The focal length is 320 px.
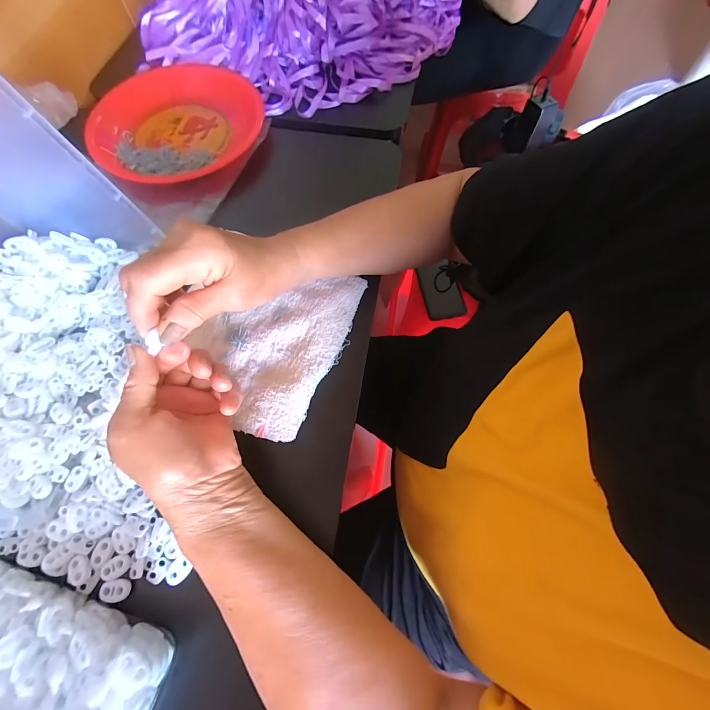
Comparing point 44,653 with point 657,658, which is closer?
point 657,658

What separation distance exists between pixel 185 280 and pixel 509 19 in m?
1.102

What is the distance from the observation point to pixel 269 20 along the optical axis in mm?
460

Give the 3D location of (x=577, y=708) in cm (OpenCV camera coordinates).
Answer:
(10.1, 16.1, 14.7)

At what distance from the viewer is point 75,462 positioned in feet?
0.926

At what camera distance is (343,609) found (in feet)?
0.703

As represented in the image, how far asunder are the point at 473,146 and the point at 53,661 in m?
1.096

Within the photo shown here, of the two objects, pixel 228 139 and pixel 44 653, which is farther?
pixel 228 139

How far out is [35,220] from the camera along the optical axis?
1.137ft

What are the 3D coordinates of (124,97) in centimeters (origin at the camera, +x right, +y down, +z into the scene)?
(-33.6, -37.5, 47.1)

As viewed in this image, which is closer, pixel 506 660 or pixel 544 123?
pixel 506 660

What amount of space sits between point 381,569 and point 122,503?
32.0cm

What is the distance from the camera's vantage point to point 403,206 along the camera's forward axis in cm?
33.5

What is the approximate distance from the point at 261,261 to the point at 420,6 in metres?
0.612

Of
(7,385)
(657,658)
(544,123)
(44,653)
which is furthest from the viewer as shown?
(544,123)

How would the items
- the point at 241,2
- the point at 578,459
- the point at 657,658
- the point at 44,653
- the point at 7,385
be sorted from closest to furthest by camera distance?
1. the point at 657,658
2. the point at 578,459
3. the point at 44,653
4. the point at 7,385
5. the point at 241,2

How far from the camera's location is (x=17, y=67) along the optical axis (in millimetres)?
417

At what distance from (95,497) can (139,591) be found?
0.085 meters

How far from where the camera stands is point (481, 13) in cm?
79.8

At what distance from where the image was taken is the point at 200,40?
0.471 metres

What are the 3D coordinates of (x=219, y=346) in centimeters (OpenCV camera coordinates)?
(-13.7, -0.9, 32.7)

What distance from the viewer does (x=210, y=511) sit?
21.6 centimetres

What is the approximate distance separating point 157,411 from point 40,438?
145mm
